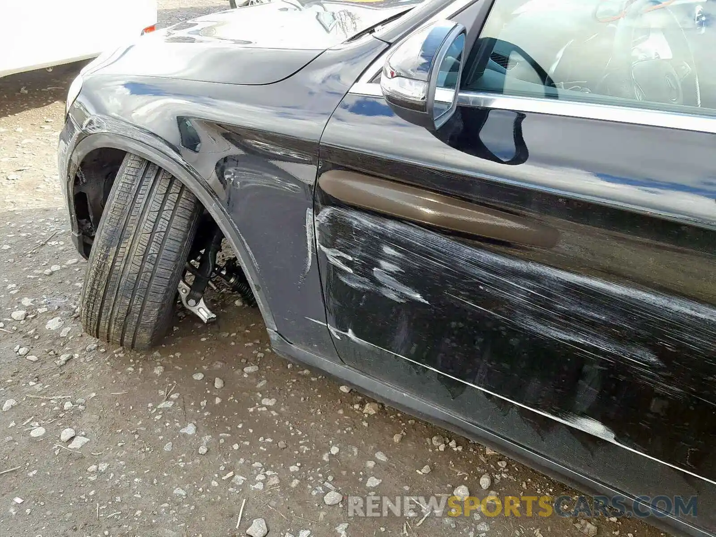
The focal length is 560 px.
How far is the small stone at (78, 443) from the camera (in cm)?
197.6
